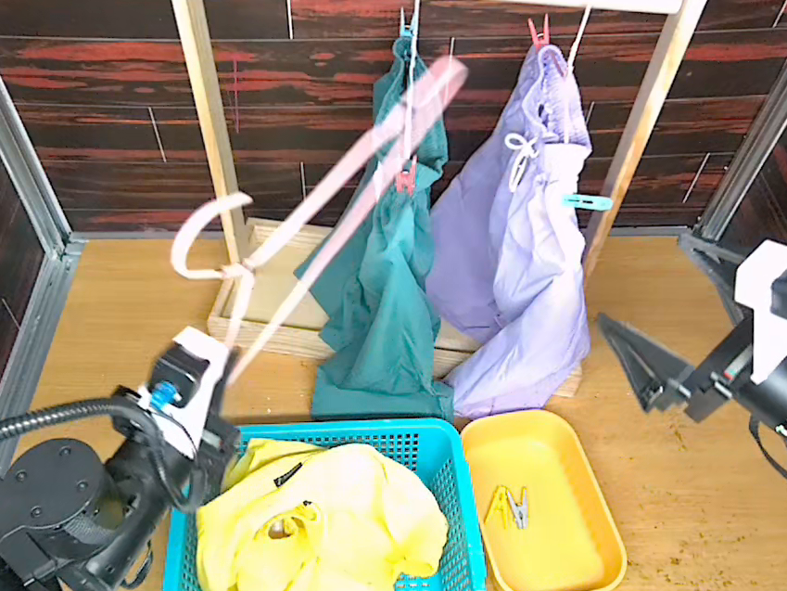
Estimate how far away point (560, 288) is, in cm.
69.9
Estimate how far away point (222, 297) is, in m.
1.068
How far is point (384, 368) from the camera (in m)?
0.856
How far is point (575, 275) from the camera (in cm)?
69.0
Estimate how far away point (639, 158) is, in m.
0.779
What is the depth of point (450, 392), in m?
0.921
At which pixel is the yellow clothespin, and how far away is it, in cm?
(501, 508), 89.4 cm
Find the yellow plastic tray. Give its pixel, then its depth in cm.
(548, 519), 88.8 cm
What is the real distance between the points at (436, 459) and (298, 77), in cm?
57.7
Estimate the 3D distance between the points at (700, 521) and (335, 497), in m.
0.493
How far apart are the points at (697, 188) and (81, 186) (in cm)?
106.6
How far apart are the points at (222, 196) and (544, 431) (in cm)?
54.7
